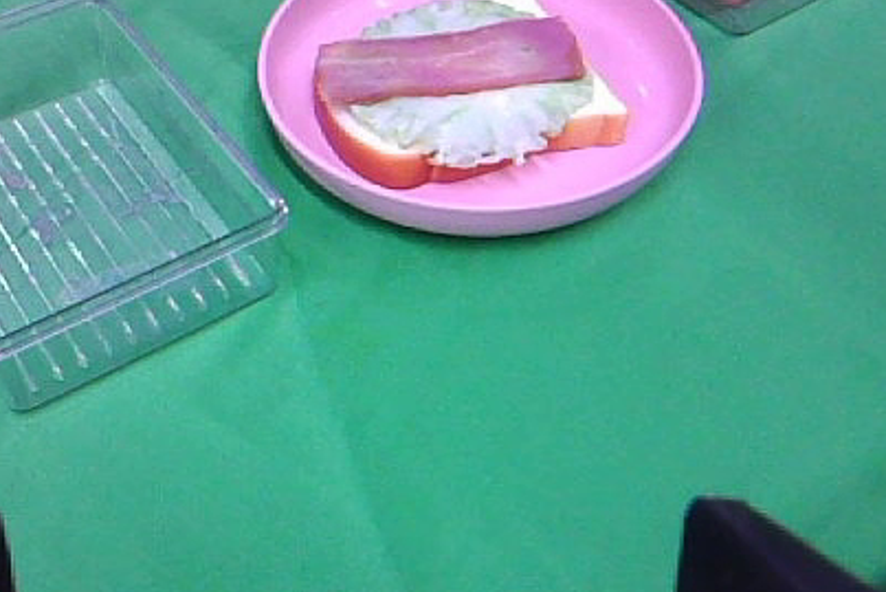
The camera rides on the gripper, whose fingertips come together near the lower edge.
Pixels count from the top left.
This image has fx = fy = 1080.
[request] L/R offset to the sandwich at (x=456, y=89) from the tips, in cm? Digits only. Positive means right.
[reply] +6.0
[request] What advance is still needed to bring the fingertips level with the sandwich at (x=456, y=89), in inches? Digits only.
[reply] 16.0
